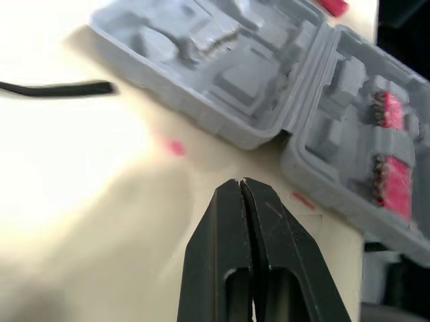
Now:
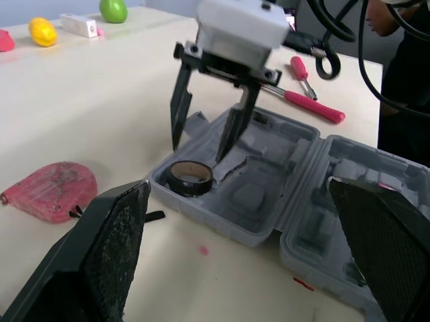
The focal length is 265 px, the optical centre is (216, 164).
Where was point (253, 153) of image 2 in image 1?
[245, 25]
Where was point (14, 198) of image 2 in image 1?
out of view
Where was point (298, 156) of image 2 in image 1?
[305, 41]
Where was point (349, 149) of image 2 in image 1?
[356, 47]
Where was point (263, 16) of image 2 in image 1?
out of view
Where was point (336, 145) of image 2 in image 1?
[343, 38]
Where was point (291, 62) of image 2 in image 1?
out of view
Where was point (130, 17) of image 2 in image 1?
out of view
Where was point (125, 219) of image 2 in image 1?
on the gripper
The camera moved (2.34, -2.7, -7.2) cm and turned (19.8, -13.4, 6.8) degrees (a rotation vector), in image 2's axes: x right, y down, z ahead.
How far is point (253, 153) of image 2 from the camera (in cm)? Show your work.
In image 1: (245, 25)
Lens distortion: small
With the camera's turn undone = (245, 25) rotated by (-19.8, 13.4, -6.8) degrees = (293, 118)
Shift in x = 293 - 253 = 40 px
Pixels from centre = 293 - 216 = 77 px
Depth = (focal length × move right - pixels from centre × move ahead) / shift = (265 × 2.34 - 77 × (-7.2)) / 40 = (620.1 - (-554.4)) / 40 = 1174.5 / 40 = 29.4 cm
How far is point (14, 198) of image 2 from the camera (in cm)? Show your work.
In image 1: out of view, so can't triangulate
Depth by eye ≈ 20.4 cm
